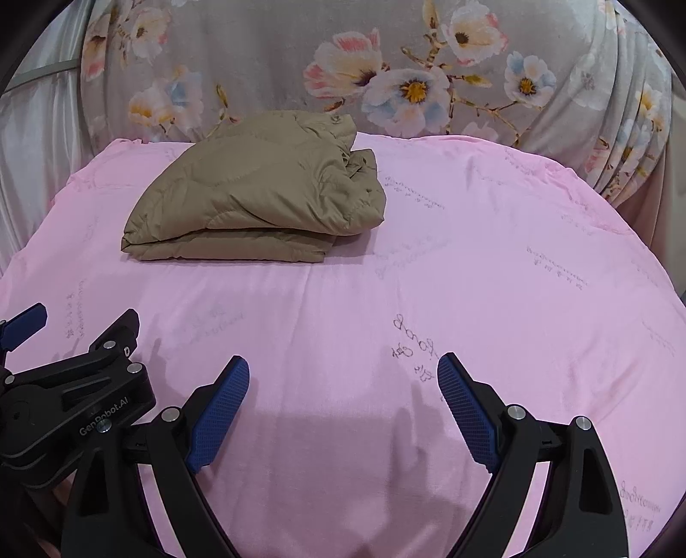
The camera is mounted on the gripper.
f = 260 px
Input: Checking: how far is the surface at (x=428, y=121) from my camera right now? Use a full sentence.
Output: The distance between the lens and the surface at (x=428, y=121) is 55.2 centimetres.
Input: Distance of the surface at (x=312, y=261) from camera < 50 centimetres?
Output: yes
Input: Which one is more distant from the lens: the surface at (x=307, y=66) or the surface at (x=257, y=277)? Use a full sentence.
Output: Of the surface at (x=307, y=66) and the surface at (x=257, y=277), the one with the larger depth is the surface at (x=307, y=66).
Input: Based on this photo, what's the distance between the surface at (x=121, y=319) and the surface at (x=257, y=277)? Use a full sentence.
Output: The segment joining the surface at (x=121, y=319) and the surface at (x=257, y=277) has a length of 11.9 centimetres.
Input: What's the range from the camera to the surface at (x=431, y=371)? Use a full sentence.
Output: The camera sees the surface at (x=431, y=371) at a depth of 15.2 centimetres.
Input: Can you estimate how far the surface at (x=428, y=121) is from the surface at (x=312, y=261)? Use a full sentence.
Output: The surface at (x=428, y=121) lies at a distance from the surface at (x=312, y=261) of about 56.6 centimetres.
